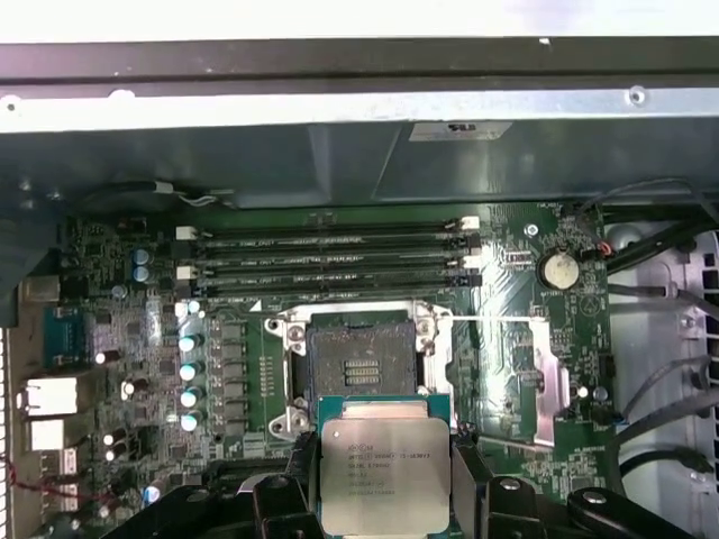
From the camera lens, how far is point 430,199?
24.4 centimetres

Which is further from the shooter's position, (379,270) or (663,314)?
(663,314)

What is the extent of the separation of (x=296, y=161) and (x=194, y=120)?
7.1 cm

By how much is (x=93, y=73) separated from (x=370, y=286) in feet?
0.560

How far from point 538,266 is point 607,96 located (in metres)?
0.163

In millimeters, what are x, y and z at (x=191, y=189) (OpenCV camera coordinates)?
(-78, -41, 209)

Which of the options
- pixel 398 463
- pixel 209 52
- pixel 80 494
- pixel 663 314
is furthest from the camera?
pixel 663 314

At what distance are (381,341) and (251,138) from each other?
5.47 inches

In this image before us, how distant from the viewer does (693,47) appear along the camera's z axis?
101 millimetres

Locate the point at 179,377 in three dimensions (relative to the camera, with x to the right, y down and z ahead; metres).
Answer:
(-0.097, 0.055, 0.240)

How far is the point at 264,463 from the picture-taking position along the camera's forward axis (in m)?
0.239

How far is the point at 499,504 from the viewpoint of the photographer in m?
0.105

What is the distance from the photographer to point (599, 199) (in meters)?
0.246

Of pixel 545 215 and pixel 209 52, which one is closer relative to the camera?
pixel 209 52

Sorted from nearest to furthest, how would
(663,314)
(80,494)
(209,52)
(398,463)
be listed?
(209,52) < (398,463) < (80,494) < (663,314)

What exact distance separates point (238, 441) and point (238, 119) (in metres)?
0.194

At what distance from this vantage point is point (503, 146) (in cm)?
15.6

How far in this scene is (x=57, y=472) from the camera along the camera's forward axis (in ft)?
0.723

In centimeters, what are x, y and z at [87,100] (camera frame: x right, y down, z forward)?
(-5.8, -3.7, 9.4)

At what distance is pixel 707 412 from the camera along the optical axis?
0.861ft

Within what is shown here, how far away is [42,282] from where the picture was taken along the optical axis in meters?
0.214

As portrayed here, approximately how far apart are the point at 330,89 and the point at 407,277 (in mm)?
158

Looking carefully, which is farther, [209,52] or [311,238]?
[311,238]
